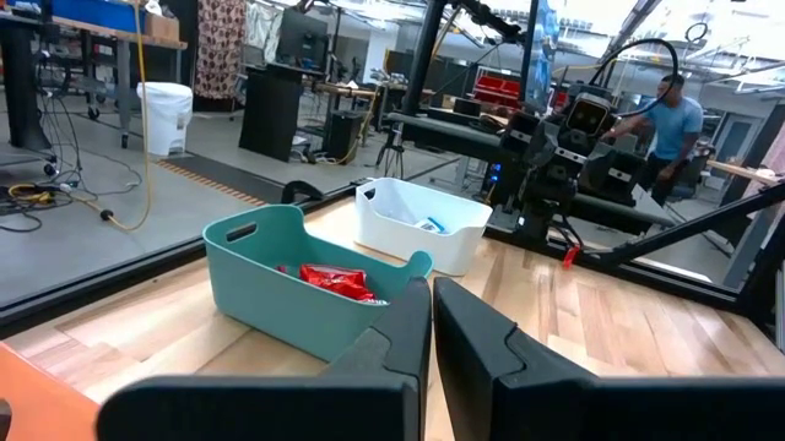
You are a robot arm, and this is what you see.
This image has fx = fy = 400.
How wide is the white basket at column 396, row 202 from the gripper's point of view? 18.2 cm.
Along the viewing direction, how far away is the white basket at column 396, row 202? 69.5 cm.
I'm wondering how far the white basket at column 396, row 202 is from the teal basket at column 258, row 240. 30.2 cm.
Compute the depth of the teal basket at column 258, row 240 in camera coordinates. 44.1 cm.
